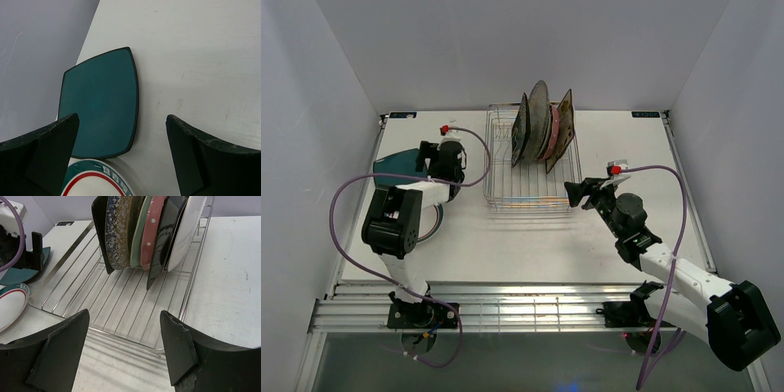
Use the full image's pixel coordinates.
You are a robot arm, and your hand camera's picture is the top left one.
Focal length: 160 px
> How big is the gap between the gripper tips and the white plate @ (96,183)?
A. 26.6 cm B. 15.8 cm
B. 15.8 cm
